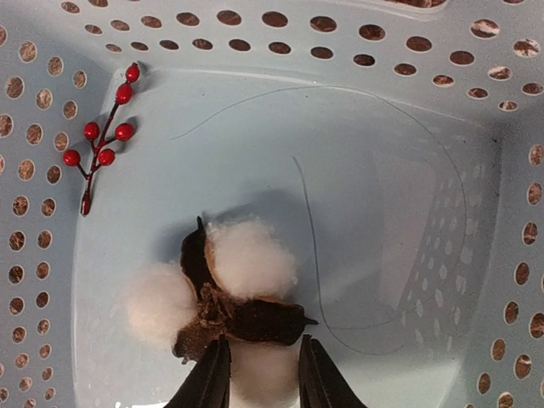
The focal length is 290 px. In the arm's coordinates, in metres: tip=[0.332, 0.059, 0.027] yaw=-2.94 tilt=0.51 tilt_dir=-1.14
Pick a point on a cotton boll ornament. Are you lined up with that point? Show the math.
Cotton boll ornament: at (242, 280)
Where the gripper would land: (265, 352)
Gap right in the picture ≈ -0.008 m
Gap up in the picture ≈ 0.026 m
Picture right, in the arm's axes = (cos(yaw), sin(yaw)) = (cos(-2.94), sin(-2.94)) = (-0.980, -0.200)
Picture up, in the arm's axes = (-sin(yaw), cos(yaw)) = (0.200, -0.980)
Move = gap right · picture right + gap up · picture up = -0.008 · (-0.980, -0.200) + 0.026 · (0.200, -0.980) = (0.013, -0.024) m
Goal = tip + move = (0.332, 0.059) + (0.013, -0.024) = (0.345, 0.035) m
Length of the move = √(0.013² + (-0.024)²) = 0.027 m
Lined up (within 0.02 m)? 0.027 ≥ 0.02, so no
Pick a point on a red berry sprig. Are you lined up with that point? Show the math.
Red berry sprig: at (102, 144)
Where the gripper would land: (265, 352)
Gap right in the picture ≈ -0.074 m
Gap up in the picture ≈ 0.081 m
Picture right, in the arm's axes = (cos(yaw), sin(yaw)) = (cos(-2.94), sin(-2.94)) = (-0.980, -0.200)
Picture up, in the arm's axes = (-sin(yaw), cos(yaw)) = (0.200, -0.980)
Move = gap right · picture right + gap up · picture up = -0.074 · (-0.980, -0.200) + 0.081 · (0.200, -0.980) = (0.089, -0.065) m
Goal = tip + move = (0.332, 0.059) + (0.089, -0.065) = (0.421, -0.006) m
Length of the move = √(0.089² + (-0.065)²) = 0.110 m
Lined up (within 0.02 m)? 0.110 ≥ 0.02, so no
